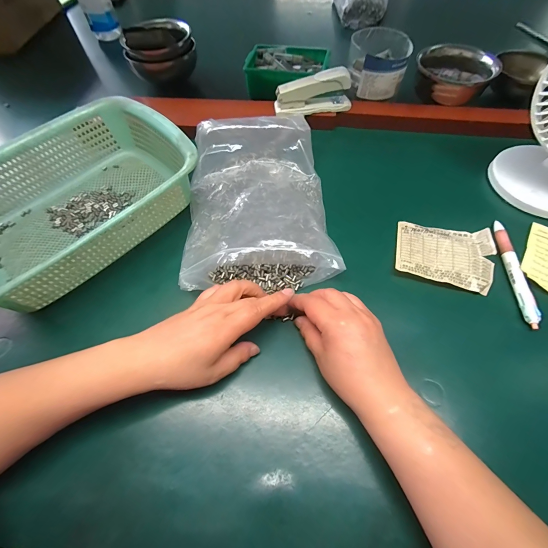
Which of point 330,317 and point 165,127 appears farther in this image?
point 165,127

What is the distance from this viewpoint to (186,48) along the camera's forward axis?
1.738 feet

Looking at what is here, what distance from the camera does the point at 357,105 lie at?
0.489 metres

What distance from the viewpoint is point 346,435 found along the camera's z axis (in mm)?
256

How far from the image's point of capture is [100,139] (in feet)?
1.401

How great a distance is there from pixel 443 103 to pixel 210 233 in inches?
18.25

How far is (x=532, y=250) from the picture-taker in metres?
0.357

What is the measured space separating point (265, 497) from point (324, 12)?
3.430ft

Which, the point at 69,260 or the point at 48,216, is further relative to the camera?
the point at 48,216

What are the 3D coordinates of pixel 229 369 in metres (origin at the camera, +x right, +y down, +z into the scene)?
(-0.042, 0.090, 0.267)

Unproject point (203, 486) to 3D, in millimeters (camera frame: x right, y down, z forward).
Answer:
(-60, 180, 239)

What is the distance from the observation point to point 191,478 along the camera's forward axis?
0.242 metres

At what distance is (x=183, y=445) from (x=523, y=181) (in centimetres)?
54.1

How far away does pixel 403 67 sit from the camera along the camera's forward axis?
45.9cm

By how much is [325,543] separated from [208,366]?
16.3 centimetres

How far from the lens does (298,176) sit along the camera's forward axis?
0.416 metres

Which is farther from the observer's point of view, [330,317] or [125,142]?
[125,142]

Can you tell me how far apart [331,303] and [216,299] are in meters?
0.112

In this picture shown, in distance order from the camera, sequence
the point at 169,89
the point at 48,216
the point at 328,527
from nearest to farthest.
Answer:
the point at 328,527, the point at 48,216, the point at 169,89

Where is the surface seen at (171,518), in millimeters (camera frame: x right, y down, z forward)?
(-82, 196, 227)

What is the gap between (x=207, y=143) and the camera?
0.393m

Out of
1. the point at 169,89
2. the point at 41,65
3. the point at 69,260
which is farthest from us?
the point at 41,65

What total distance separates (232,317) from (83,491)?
0.195 meters
